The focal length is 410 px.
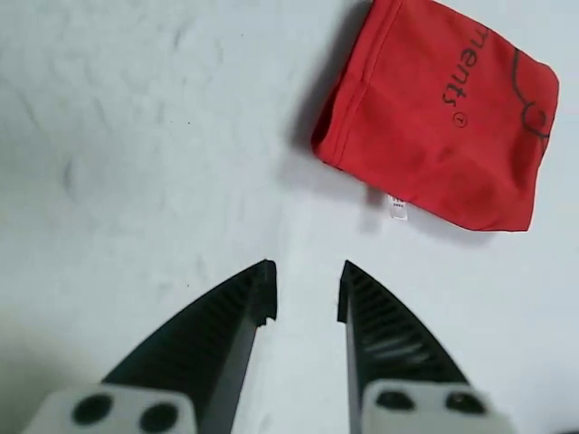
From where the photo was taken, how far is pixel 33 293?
22.3 centimetres

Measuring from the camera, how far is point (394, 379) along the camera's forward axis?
0.083m

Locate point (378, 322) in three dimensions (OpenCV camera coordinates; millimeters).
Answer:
(20, 27, 104)

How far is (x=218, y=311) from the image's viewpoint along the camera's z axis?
0.108 metres

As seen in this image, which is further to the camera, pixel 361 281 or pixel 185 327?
pixel 361 281

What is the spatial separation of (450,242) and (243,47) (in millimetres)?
201

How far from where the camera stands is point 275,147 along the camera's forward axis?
269 millimetres

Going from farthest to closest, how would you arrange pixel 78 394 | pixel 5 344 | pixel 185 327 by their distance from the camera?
pixel 5 344
pixel 185 327
pixel 78 394

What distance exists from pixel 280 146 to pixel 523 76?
188 mm

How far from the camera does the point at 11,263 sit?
22.1 centimetres

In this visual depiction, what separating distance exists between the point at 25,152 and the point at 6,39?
6.5cm

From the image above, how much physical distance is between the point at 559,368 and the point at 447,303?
0.117 meters

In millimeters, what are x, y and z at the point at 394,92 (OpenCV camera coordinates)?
(63, -82, 267)

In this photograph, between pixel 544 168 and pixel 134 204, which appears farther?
pixel 544 168

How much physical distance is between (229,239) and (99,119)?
0.337 feet

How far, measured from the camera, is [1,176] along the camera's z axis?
0.223 metres

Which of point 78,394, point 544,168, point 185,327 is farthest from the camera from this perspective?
point 544,168

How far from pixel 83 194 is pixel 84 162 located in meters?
0.019

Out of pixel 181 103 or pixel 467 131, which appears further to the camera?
pixel 467 131

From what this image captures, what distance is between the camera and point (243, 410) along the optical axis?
0.823ft

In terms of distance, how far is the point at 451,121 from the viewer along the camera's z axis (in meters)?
0.286

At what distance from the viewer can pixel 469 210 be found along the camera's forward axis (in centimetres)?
28.5

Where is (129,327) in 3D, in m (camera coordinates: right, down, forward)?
(-0.098, 0.064, 0.236)
